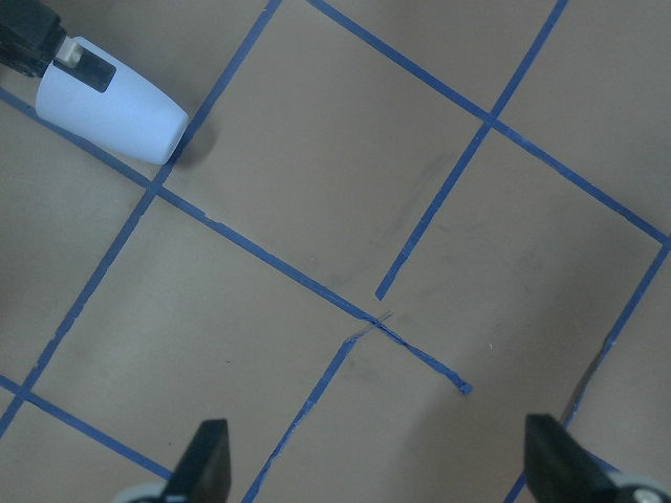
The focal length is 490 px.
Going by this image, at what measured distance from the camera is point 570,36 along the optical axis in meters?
0.50

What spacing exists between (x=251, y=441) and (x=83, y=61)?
0.38 m

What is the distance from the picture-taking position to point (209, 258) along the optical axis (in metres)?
0.48

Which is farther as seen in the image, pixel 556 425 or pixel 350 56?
pixel 350 56

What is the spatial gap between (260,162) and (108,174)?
14.7 centimetres

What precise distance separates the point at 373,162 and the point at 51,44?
288mm

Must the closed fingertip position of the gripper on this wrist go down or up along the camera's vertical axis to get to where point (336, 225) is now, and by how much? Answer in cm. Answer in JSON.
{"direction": "up", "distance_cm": 8.4}

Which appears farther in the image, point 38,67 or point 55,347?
point 55,347

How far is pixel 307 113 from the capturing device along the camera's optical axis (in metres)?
0.48

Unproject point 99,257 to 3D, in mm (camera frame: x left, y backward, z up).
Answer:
(232, -475, -6)

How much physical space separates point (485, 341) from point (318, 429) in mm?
196

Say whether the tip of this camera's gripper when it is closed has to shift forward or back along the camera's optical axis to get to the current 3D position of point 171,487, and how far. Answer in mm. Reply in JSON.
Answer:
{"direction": "back", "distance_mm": 50}

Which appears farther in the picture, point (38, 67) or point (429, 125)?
point (429, 125)

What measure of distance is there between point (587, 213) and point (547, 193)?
49 millimetres

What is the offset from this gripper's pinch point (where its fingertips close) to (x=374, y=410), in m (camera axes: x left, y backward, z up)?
(-0.027, -0.344, -0.106)

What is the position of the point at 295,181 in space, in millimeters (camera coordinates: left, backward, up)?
(42, -486, 70)

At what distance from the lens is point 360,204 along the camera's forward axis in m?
0.49

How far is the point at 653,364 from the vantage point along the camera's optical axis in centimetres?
52.5

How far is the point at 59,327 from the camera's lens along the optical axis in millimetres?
475

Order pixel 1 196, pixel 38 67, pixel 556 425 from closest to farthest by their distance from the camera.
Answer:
pixel 556 425, pixel 38 67, pixel 1 196

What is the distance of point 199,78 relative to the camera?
47.4 cm

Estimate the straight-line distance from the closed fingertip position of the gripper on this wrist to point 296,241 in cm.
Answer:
34.0

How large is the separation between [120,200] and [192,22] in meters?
0.19

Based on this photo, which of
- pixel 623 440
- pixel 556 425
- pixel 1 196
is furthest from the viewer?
pixel 623 440

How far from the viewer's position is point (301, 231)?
1.604 ft

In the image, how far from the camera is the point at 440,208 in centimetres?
49.9

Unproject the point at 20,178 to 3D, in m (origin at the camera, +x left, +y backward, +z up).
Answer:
(0.305, -0.466, 0.070)
